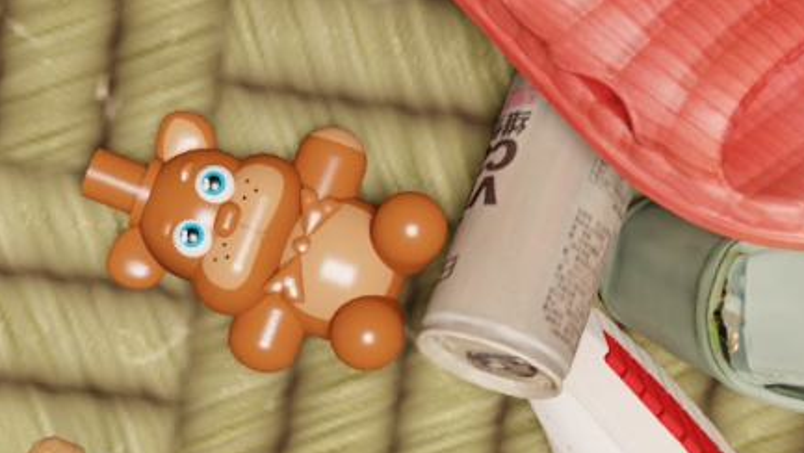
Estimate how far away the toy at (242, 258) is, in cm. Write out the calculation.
Endpoints: (113, 242), (447, 242)
True size ≈ 12.1 cm
Apparent size = 447 - 113 = 334 px
Focal length ≈ 1700 px
Depth = focal length × true size / apparent size = 1700 × 12.1 / 334 = 61.6 cm
